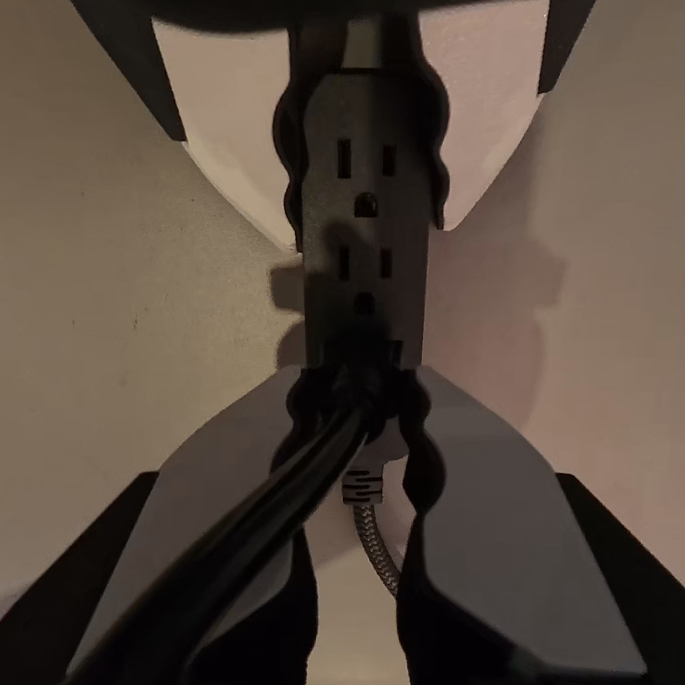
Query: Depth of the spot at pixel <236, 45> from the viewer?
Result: Around 11.6 centimeters.
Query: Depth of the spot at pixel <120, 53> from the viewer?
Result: Around 11.7 centimeters.
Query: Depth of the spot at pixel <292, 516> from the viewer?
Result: Around 8.1 centimeters.
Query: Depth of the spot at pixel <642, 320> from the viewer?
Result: Around 19.4 centimeters.
